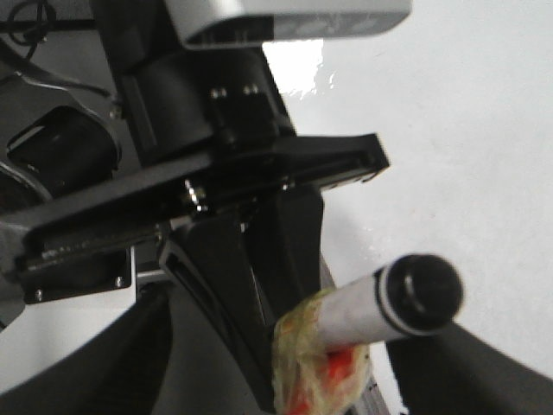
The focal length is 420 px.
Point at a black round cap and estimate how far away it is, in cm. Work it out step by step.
Pixel: (423, 285)
Opposite edges: (386, 293), (462, 293)
Apparent size = 462 - 386 = 76 px
True size ≈ 1.4 cm
Depth = focal length * true size / apparent size = 420 * 1.4 / 76 = 7.7 cm
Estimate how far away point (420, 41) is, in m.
0.381
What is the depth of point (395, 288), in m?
0.079
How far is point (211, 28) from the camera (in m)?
0.097
